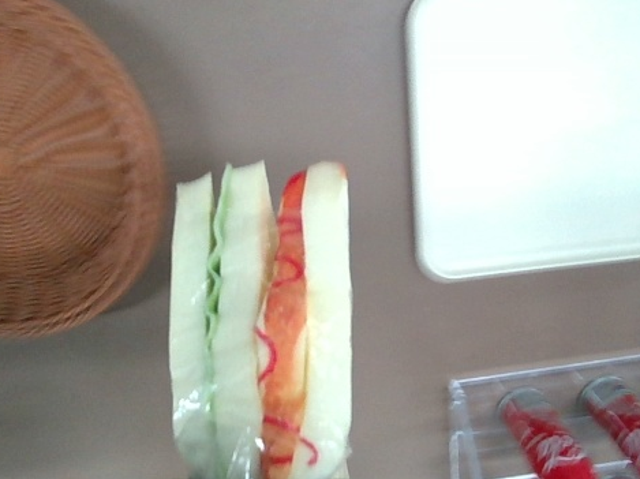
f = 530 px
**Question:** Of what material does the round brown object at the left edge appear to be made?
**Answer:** It appears to be made of woven wicker.

**Question:** Depth order question: does point (532, 109) come after point (512, 403) going away from the camera? (Y/N)
**Answer:** N

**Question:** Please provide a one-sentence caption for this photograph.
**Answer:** A wrapped sandwich is seen above a grey surface, surrounded by a basket, a white tray and a clear rack of red containers.

**Question:** I'd like to know how much farther the tray seen at (591, 115) is than point (287, 388) from where the camera is. I need it in cm.
**Answer:** My estimate is 36.1 cm.

**Question:** For this image, is the camera closer to the basket seen at (6, 184) or not, when compared with the sandwich seen at (261, 348)? (Y/N)
**Answer:** N

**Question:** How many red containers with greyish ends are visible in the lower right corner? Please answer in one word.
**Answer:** Two

